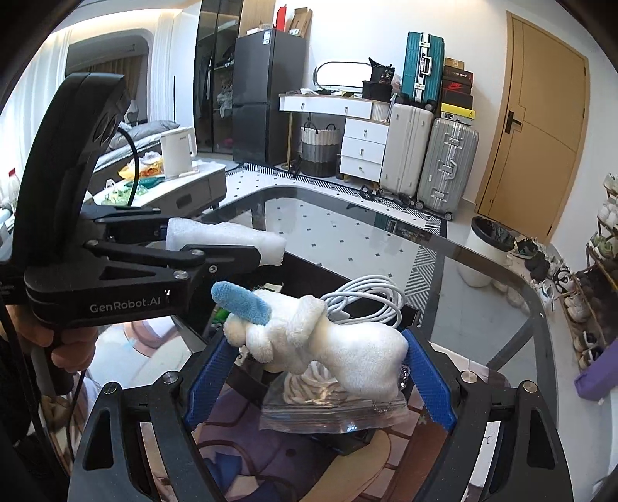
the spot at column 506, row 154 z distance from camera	55.6 in.
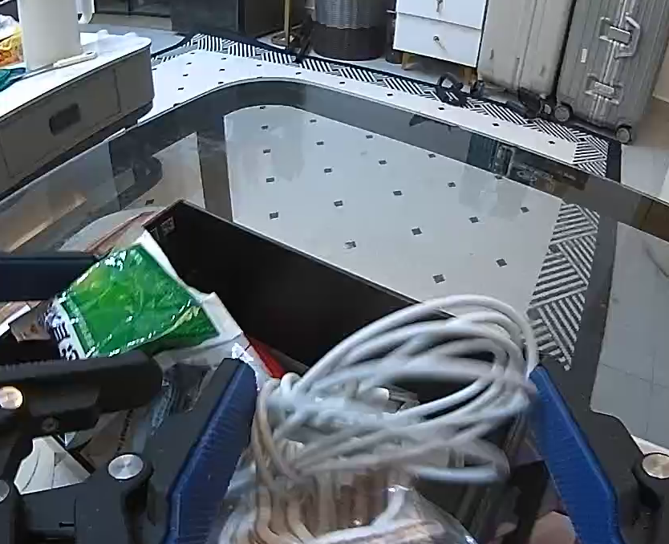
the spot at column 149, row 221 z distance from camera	8.3 in.
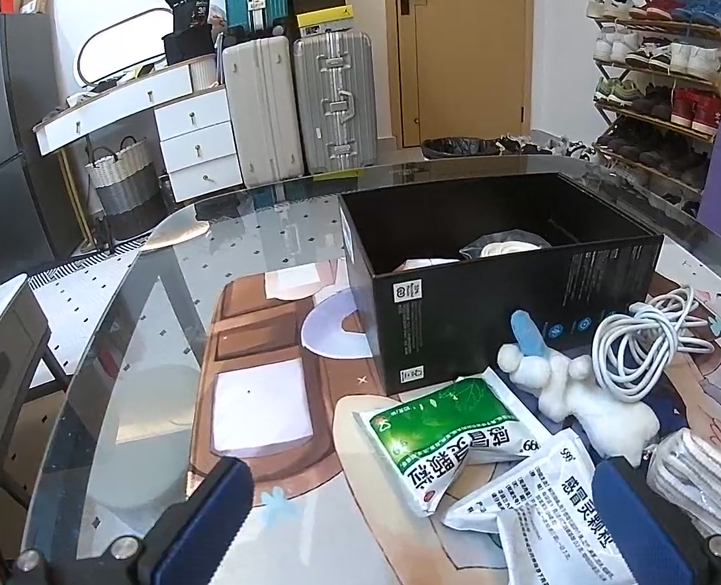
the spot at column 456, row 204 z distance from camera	11.3 in.
